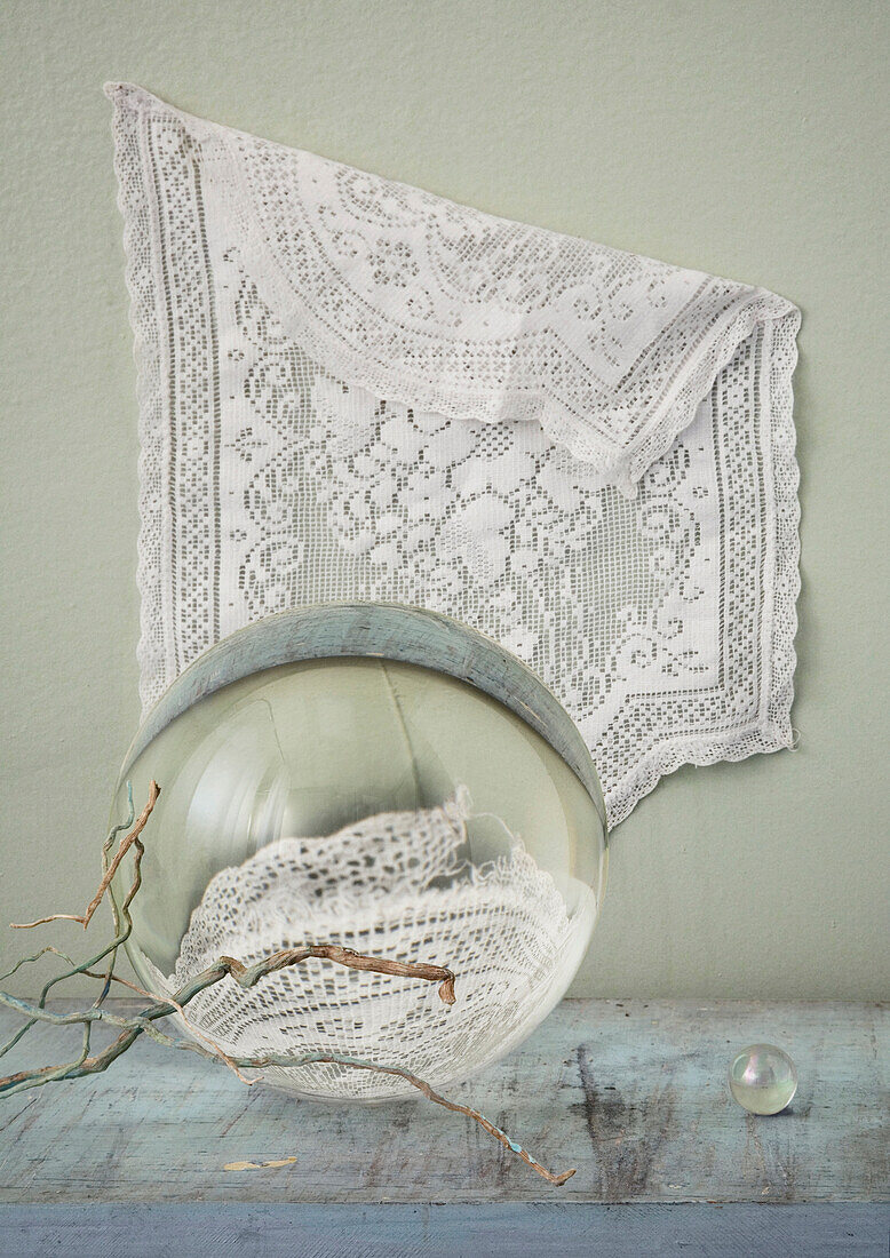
Where along the depth axis is the large glass sphere at (365, 843), counting from the camera in m? No need to be exact.
The large glass sphere at (365, 843) sits about 0.43 metres away.
Do you know how wide the white lace cloth at (460, 437) is in m? No need to be exact.
That'd be about 0.32 metres.
Edge to edge, how wide is the large glass sphere at (365, 843) in m? No need to be exact.
Close to 0.17 metres.
